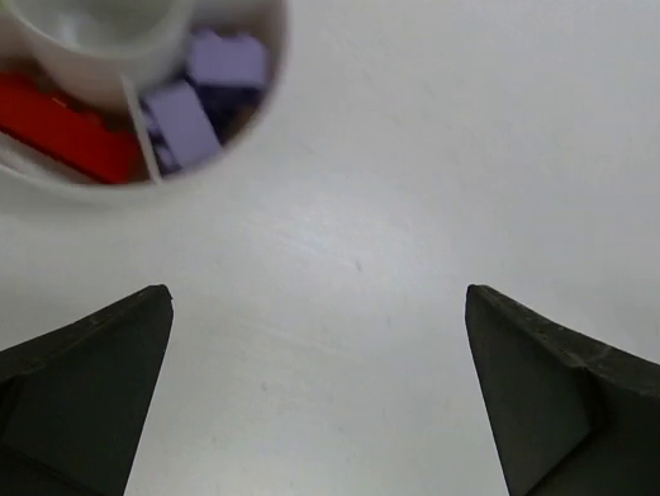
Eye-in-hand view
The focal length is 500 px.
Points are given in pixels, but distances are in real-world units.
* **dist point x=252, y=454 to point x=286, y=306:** 8.9cm.
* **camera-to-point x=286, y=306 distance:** 30.2cm.
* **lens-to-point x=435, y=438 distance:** 33.5cm.
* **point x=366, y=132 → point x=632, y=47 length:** 26.1cm.
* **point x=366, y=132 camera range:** 32.2cm.
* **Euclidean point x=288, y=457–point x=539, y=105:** 30.5cm.
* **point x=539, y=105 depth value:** 37.0cm.
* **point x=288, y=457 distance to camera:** 30.1cm.
